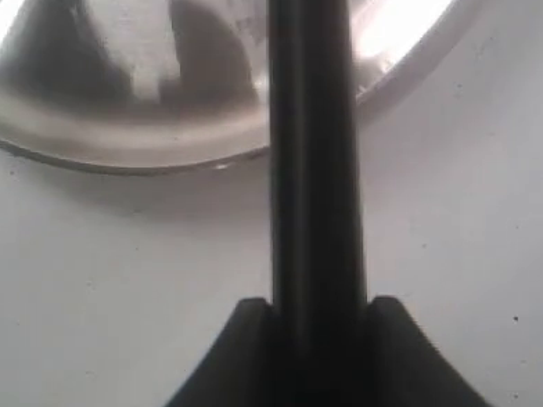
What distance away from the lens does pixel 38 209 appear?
0.848ft

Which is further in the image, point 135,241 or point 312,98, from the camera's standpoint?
point 135,241

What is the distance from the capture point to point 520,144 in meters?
0.240

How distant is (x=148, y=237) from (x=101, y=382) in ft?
0.189

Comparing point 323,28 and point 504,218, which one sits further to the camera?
point 504,218

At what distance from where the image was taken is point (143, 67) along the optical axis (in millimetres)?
243

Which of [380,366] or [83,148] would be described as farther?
[83,148]

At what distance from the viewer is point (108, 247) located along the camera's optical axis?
258mm

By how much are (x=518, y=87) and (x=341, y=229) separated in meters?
0.158

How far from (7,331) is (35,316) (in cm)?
1.2

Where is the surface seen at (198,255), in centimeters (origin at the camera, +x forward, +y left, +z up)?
(25.5, 2.7, -1.9)

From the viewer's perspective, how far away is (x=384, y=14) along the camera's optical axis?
0.779 feet

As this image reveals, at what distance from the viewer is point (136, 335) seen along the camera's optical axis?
260 mm

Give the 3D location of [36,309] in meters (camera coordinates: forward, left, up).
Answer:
(0.262, 0.087, -0.039)

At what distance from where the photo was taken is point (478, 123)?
24.1 centimetres

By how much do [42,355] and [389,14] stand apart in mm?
179

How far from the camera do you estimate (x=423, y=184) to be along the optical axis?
245 millimetres

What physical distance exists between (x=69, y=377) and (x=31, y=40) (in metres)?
0.124

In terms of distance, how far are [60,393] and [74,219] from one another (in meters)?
0.066

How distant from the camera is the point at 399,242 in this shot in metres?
0.248

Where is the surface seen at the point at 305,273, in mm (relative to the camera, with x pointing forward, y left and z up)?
(106, -5, -11)
